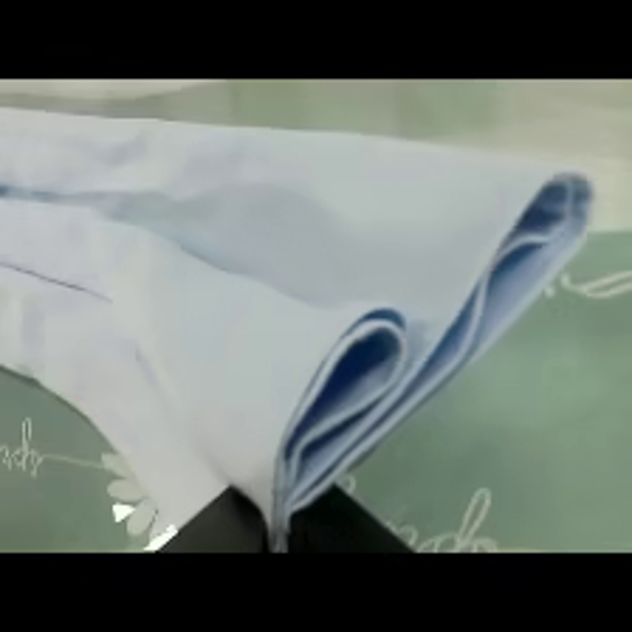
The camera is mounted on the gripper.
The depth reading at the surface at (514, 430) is 25.8 centimeters.
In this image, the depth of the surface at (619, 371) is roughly 22.9 centimeters.
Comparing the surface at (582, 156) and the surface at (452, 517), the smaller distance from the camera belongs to the surface at (582, 156).
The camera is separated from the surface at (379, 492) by 30.0 centimeters.
